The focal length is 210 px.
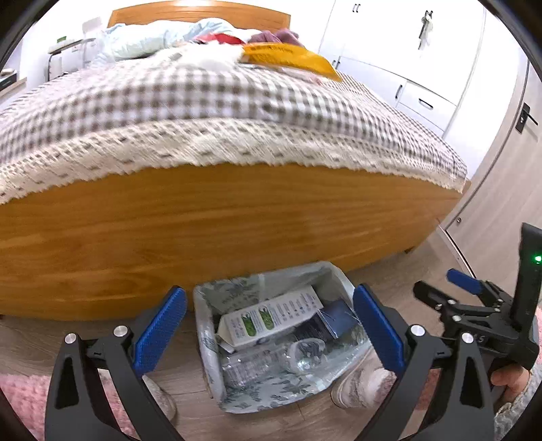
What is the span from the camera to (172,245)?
212mm

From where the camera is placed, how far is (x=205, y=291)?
30.2cm

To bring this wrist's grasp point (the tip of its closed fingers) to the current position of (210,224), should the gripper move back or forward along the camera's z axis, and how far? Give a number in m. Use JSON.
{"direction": "forward", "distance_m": 0.077}

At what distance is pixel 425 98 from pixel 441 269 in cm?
105.5

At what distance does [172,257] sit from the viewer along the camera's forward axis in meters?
0.228

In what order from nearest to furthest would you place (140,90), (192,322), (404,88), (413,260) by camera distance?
1. (140,90)
2. (192,322)
3. (413,260)
4. (404,88)

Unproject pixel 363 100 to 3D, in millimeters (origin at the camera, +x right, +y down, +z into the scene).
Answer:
(244, -335, 425)

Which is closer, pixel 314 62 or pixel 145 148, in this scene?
pixel 145 148

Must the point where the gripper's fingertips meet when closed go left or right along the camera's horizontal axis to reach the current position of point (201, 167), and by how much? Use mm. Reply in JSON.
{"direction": "left", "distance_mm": 53}

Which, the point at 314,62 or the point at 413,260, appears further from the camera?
the point at 413,260

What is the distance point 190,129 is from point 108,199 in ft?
0.303

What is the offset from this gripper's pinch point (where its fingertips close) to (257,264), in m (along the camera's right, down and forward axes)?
(-0.018, 0.018, 0.179)

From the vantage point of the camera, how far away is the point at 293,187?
20.7cm

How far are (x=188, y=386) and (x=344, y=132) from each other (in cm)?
52.2

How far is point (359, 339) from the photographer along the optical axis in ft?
1.045

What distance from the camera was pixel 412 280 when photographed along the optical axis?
26.67 inches

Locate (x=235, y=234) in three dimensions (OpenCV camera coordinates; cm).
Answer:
(-3.9, 0.5, 23.5)

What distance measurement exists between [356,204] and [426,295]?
166mm

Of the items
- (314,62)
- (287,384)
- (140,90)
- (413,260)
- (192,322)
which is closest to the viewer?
(140,90)

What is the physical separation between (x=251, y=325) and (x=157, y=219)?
28.2 cm

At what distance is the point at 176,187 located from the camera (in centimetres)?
15.9

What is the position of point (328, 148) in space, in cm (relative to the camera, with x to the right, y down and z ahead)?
(5.6, -7.8, 18.4)

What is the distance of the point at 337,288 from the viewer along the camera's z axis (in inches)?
14.28

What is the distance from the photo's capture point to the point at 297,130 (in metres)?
0.166

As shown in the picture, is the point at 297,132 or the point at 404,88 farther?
the point at 404,88

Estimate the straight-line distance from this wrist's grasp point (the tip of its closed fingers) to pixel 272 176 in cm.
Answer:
10.0

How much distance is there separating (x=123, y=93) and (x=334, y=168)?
8.21 inches
